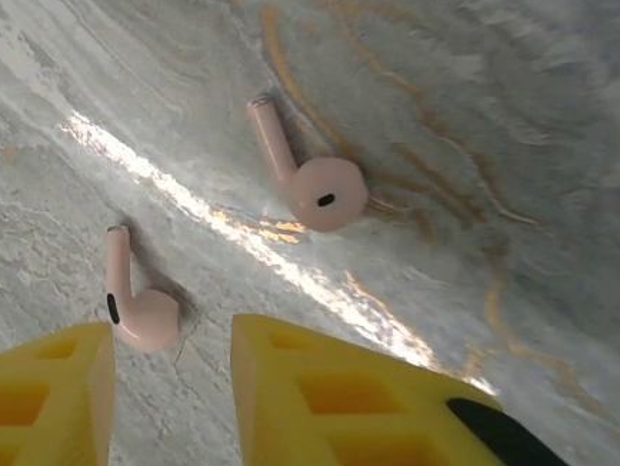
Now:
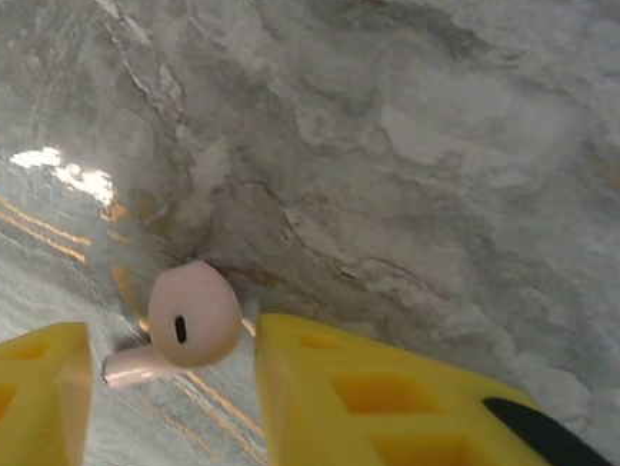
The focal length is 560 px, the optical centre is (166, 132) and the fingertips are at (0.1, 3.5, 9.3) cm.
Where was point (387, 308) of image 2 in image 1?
[497, 40]
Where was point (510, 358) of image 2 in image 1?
[602, 86]
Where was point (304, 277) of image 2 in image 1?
[427, 13]
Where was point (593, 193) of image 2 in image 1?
out of view
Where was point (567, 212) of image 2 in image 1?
out of view
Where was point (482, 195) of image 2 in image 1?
out of view
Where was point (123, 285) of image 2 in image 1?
[268, 26]
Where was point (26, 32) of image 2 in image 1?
out of view
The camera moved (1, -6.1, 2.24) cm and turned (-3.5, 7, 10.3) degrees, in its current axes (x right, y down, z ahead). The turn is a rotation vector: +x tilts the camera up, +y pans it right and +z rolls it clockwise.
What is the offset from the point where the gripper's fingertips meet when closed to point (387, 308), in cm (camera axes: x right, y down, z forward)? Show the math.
In image 1: (497, 40)
Lens distortion: small
Corrected for the turn = (497, 40) rotated by (3.5, -7, -10.3) degrees = (392, -38)
Disparity in y = -38 - 308 = -346 px
Pixels from centre = -38 - 132 = -170 px
Depth = (focal length × move down - pixels from centre × move ahead) / disparity = (560 × (-6.1) - (-170) × 2.24) / (-346) = (-3416 - (-380.8)) / (-346) = -3035.2 / (-346) = 8.8 cm
Right of the camera = (x - centre x) × depth / focal length = (387 - 166) × 8.8 / 560 = 3.5 cm
Down from the camera = (y - centre y) × depth / focal length = (308 - 132) × 8.8 / 560 = 2.8 cm
Offset = (right, down, depth) - fingertips = (3.5, 2.8, 8.8) - (0.1, 3.5, 9.3) = (3.4, -0.7, -0.5) cm
Between the fingers? maybe
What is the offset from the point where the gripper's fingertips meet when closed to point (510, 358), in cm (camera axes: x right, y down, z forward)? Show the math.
In image 1: (602, 86)
Lens distortion: small
Corrected for the turn = (602, 86) rotated by (3.5, -7, -10.3) degrees = (489, -10)
Disparity in y = -10 - 358 = -368 px
Pixels from centre = -10 - 132 = -142 px
Depth = (focal length × move down - pixels from centre × move ahead) / disparity = (560 × (-6.1) - (-142) × 2.24) / (-368) = (-3416 - (-318.08)) / (-368) = -3097.92 / (-368) = 8.4 cm
Right of the camera = (x - centre x) × depth / focal length = (510 - 166) × 8.4 / 560 = 5.2 cm
Down from the camera = (y - centre y) × depth / focal length = (358 - 132) × 8.4 / 560 = 3.4 cm
Offset = (right, down, depth) - fingertips = (5.2, 3.4, 8.4) - (0.1, 3.5, 9.3) = (5.1, -0.1, -0.9) cm
Between the fingers? no
